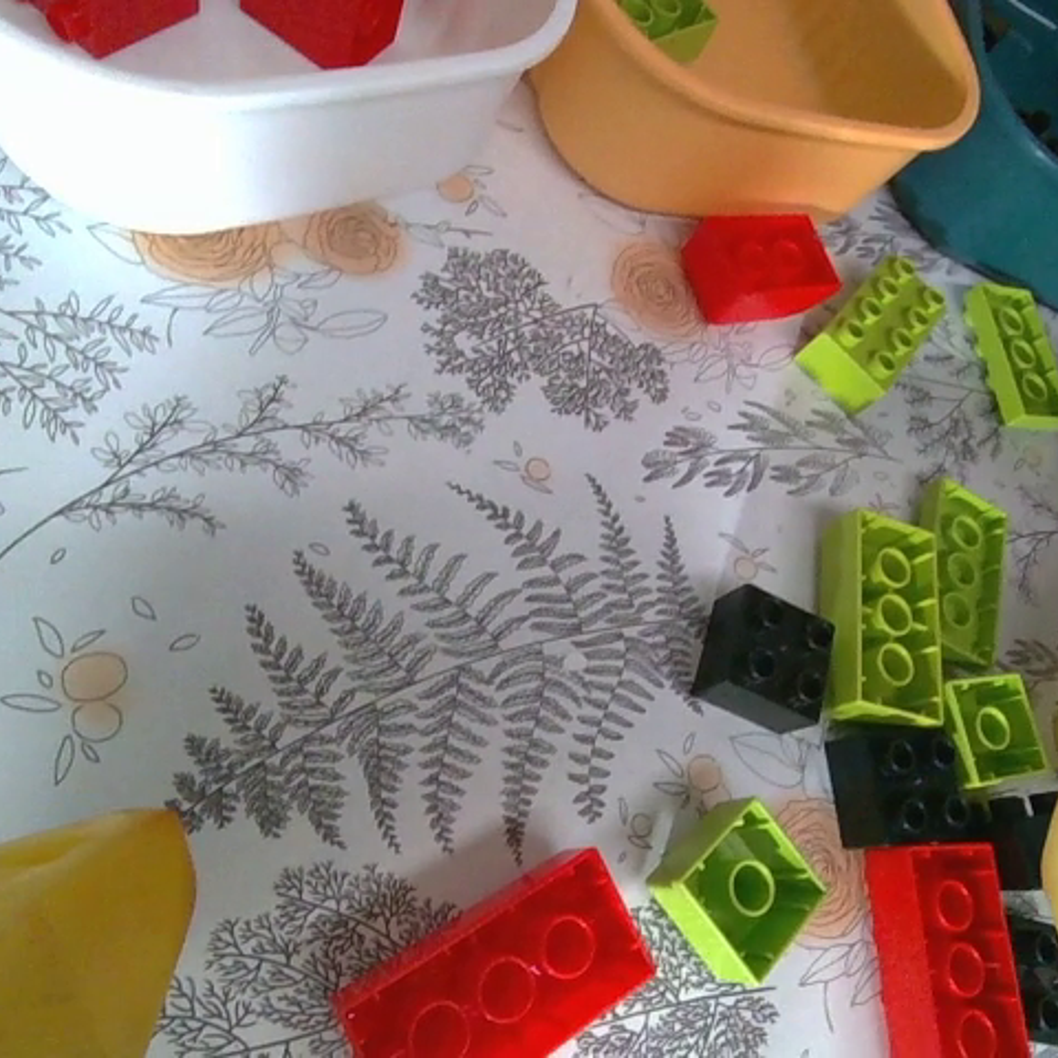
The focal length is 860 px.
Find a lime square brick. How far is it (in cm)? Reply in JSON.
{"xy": [732, 882], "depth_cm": 21.1}
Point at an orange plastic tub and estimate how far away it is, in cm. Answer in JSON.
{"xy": [713, 133], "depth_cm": 26.5}
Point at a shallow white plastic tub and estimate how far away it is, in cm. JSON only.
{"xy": [208, 126], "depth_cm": 18.9}
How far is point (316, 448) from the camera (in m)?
0.231
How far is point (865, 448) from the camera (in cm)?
31.5
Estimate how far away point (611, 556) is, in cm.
25.6
